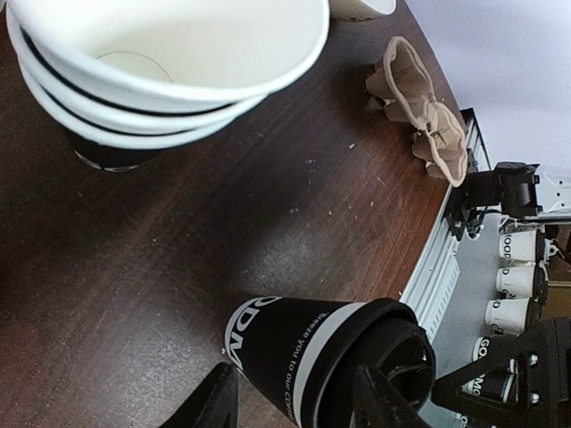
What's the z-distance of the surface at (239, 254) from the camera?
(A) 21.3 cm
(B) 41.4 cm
(A)
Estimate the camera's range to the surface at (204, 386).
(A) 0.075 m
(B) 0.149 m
(A)
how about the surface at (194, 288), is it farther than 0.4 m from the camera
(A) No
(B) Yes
(A)
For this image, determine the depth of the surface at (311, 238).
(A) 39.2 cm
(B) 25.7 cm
(B)
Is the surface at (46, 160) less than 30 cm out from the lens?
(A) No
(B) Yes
(B)
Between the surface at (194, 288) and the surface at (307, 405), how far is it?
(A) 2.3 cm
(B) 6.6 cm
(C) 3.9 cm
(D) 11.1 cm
(D)
